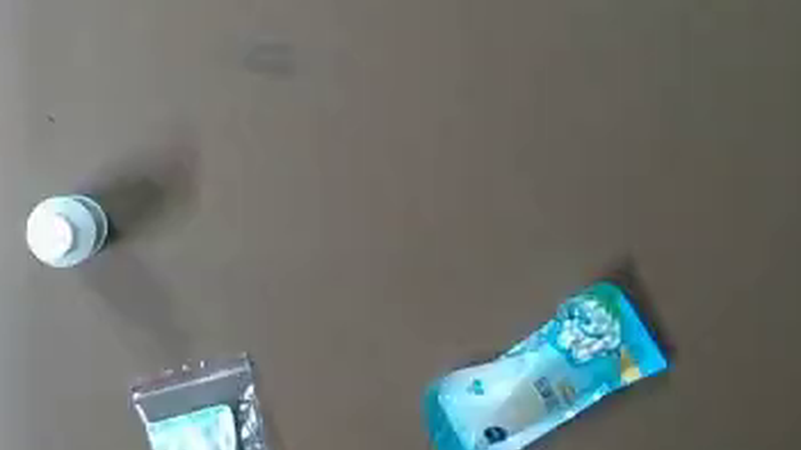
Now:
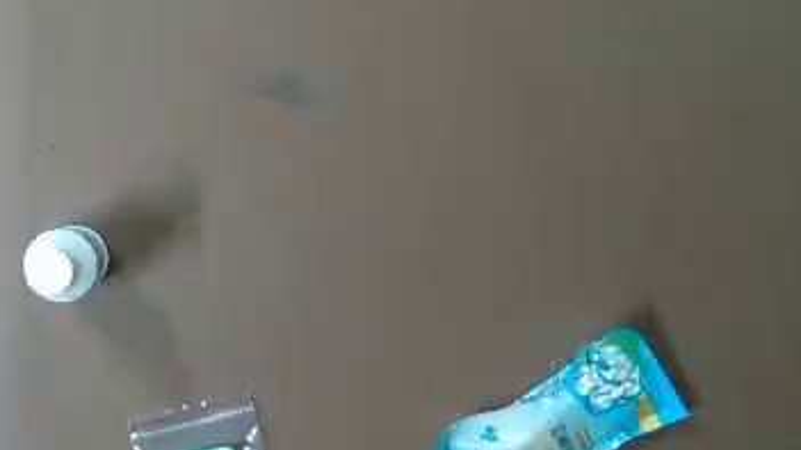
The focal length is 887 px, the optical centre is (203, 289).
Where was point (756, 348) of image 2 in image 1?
[732, 300]
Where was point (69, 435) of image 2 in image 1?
[74, 396]
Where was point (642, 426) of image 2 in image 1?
[623, 377]
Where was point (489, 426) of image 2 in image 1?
[476, 379]
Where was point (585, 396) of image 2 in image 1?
[567, 349]
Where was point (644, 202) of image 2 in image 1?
[621, 161]
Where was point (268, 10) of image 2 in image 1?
out of view
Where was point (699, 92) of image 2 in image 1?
[672, 54]
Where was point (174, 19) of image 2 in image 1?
out of view
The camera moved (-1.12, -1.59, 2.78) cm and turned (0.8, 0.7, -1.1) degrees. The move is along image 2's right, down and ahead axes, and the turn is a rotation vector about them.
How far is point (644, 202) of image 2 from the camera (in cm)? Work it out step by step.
Same point in image 1: (621, 161)
Lens distortion: small
Without the rotation = (621, 161) rotated by (-0.8, -0.7, 1.1) degrees = (609, 182)
Parallax in x = 609 − 644 = -35 px
Pixels from centre = 609 − 203 = 406 px
Depth = (focal length × move right − pixels from centre × move ahead) ÷ parallax = (887 × (-1.12) − 406 × 2.78) ÷ (-35) = (-993.44 − 1128.68) ÷ (-35) = -2122.12 ÷ (-35) = 60.6 cm
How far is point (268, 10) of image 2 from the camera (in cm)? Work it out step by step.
Same point in image 1: out of view, so can't triangulate
Depth by eye ≈ 58.9 cm
